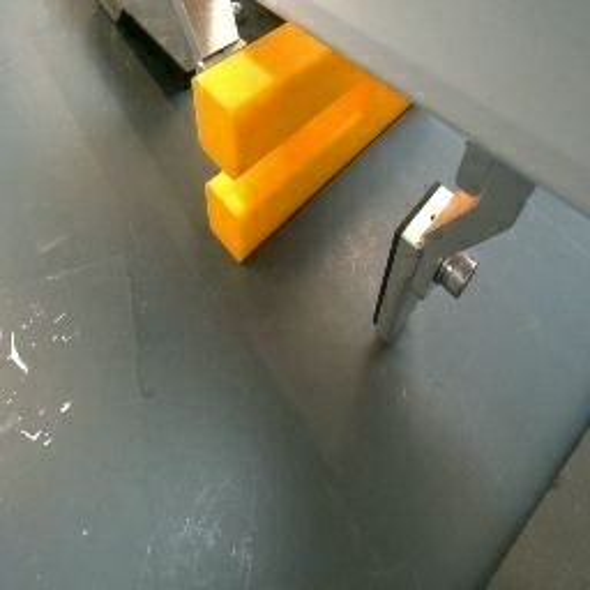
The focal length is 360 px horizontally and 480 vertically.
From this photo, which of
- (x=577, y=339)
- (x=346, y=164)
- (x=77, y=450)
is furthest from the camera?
(x=346, y=164)

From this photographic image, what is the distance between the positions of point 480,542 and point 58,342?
0.146 metres

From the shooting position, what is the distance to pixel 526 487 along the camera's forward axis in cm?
11.4

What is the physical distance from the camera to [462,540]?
0.348 ft

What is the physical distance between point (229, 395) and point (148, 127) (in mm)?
117

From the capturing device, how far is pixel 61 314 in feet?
0.431

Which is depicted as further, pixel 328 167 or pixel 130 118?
pixel 130 118

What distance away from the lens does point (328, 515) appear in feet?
0.351

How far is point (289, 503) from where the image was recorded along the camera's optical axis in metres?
0.108

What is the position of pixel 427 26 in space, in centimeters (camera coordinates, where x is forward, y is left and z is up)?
(6.5, -2.5, 3.7)

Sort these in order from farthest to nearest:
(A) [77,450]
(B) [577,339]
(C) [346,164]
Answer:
(C) [346,164], (B) [577,339], (A) [77,450]

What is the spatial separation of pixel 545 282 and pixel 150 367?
16.0 centimetres

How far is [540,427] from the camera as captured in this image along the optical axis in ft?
0.402

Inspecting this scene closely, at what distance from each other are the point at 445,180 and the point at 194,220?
0.120 m

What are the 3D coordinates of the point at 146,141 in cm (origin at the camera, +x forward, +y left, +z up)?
(17.5, 6.9, 5.6)

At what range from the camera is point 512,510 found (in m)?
0.110

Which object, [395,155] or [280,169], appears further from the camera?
[395,155]

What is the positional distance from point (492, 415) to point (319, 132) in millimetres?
104

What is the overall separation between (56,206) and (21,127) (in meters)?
0.048

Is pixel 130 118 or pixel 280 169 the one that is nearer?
pixel 280 169

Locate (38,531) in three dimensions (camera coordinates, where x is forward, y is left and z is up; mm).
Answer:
(101, 71, -50)

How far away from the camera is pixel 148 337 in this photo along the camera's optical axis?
12.9 cm

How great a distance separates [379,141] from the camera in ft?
0.606
